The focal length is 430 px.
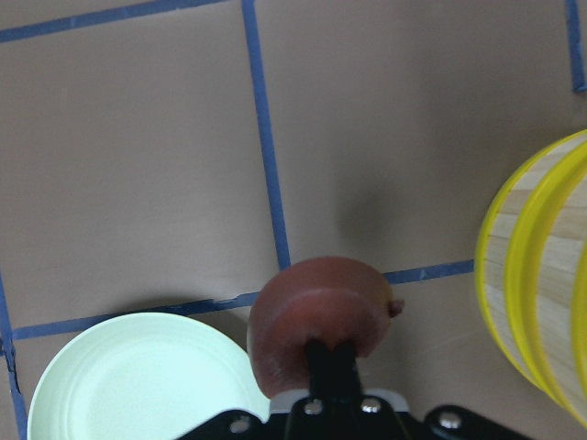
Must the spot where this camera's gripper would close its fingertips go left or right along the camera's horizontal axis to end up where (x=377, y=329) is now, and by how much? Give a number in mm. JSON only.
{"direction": "right", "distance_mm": 19}

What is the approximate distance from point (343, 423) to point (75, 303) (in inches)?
12.45

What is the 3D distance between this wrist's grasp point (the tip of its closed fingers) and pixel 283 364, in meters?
0.018

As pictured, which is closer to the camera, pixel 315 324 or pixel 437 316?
pixel 315 324

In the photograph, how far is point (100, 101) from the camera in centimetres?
34.7

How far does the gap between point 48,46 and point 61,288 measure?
20.0 centimetres

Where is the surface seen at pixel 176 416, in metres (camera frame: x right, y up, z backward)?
(-0.099, -0.162, -0.353)

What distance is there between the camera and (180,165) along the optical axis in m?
0.348

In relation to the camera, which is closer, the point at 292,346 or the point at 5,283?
the point at 292,346

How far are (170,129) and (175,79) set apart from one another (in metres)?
0.041

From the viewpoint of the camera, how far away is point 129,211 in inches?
13.82

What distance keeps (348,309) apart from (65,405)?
0.307 m

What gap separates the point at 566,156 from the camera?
0.901 feet

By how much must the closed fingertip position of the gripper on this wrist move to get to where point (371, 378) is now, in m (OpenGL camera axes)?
(0.049, -0.071, -0.189)

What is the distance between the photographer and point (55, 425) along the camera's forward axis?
13.66 inches

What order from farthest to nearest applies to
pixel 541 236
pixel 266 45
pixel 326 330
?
pixel 266 45, pixel 541 236, pixel 326 330

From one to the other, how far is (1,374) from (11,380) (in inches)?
0.40

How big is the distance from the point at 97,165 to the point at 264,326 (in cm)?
25.5

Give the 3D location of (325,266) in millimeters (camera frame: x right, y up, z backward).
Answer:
(12, -18, -170)

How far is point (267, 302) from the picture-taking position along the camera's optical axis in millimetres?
169

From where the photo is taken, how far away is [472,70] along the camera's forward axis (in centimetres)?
33.5

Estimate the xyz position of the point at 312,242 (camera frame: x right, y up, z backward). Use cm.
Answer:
(1.3, -1.7, -34.6)

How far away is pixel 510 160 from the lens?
33.7 cm

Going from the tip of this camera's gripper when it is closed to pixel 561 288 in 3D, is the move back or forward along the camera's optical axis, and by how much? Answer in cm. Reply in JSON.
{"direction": "forward", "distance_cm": 7.6}

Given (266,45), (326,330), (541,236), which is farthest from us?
(266,45)

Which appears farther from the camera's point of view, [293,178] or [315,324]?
[293,178]

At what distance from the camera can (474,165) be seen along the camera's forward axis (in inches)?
13.33
